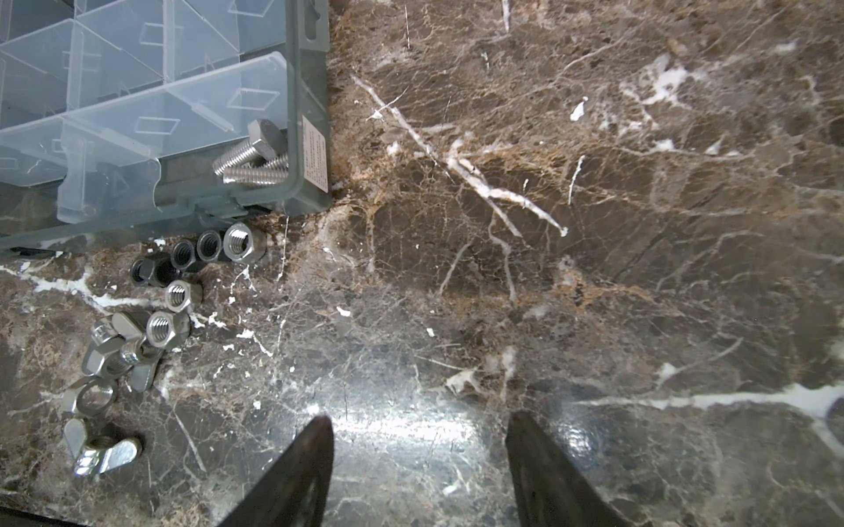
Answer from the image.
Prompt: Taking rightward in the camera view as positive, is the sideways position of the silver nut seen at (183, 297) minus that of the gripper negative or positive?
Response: Negative.

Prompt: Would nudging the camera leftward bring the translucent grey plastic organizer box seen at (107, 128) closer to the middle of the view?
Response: Yes.

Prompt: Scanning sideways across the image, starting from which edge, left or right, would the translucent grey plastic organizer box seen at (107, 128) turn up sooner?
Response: Left.

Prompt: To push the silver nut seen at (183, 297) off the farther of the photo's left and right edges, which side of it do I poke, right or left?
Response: Left.

